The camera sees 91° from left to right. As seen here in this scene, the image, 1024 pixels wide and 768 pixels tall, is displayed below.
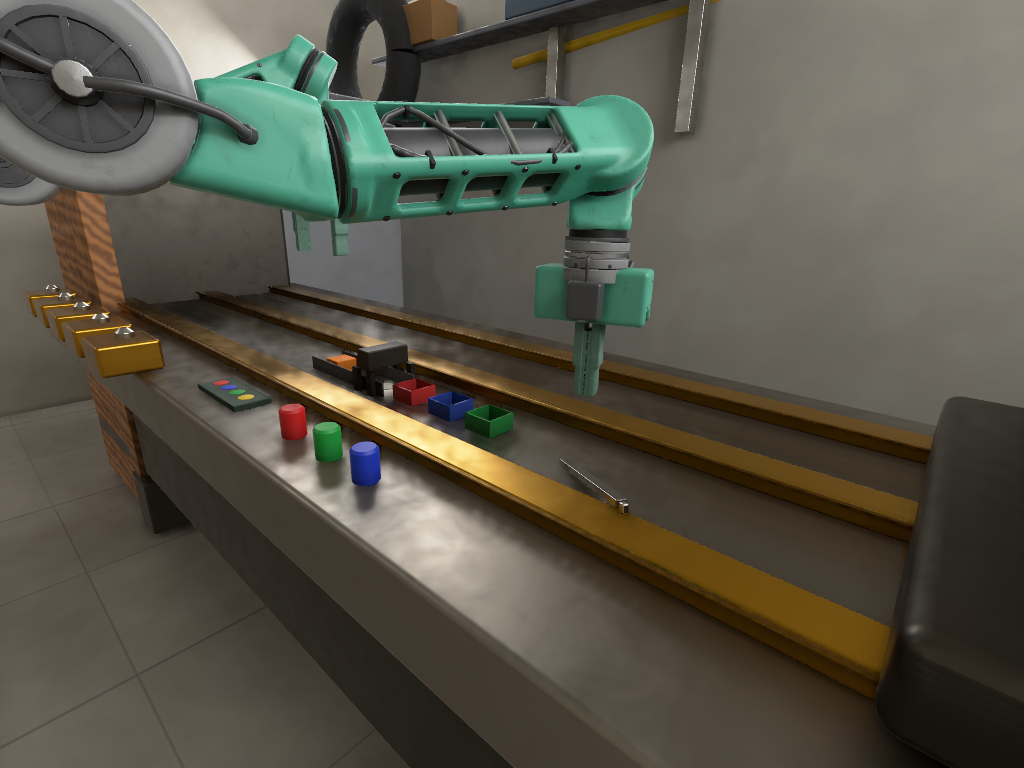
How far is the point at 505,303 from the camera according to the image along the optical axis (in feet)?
10.099

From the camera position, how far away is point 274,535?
29.80 inches

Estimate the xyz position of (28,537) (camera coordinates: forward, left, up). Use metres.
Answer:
(1.915, 1.826, -0.580)

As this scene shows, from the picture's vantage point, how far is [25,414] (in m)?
3.006

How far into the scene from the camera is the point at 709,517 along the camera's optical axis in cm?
64.7

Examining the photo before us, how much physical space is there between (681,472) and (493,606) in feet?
1.284

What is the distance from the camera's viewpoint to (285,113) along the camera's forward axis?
30.2 cm

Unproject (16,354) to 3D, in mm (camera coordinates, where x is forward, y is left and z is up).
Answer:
(2947, 2881, 172)

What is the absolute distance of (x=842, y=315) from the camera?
6.372 ft

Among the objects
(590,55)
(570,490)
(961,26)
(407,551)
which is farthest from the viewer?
(590,55)

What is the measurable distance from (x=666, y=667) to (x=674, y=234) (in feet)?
7.125

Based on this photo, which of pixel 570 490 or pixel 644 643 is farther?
pixel 570 490

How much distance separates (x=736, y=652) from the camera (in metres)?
0.447

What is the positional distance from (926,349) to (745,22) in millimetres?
1394

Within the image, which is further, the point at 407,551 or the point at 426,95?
the point at 426,95

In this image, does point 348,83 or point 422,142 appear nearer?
point 422,142

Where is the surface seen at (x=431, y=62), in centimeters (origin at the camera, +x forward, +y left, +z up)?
(304.1, 48.3, 192.9)

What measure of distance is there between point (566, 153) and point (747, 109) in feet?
6.661

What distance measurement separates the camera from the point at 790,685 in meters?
0.416

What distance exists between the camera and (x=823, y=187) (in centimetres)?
189.2

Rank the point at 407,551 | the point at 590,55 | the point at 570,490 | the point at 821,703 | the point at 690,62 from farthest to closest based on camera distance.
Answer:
1. the point at 590,55
2. the point at 690,62
3. the point at 570,490
4. the point at 407,551
5. the point at 821,703

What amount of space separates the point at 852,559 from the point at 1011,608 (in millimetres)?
212

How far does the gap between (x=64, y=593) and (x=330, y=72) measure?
188.3 centimetres
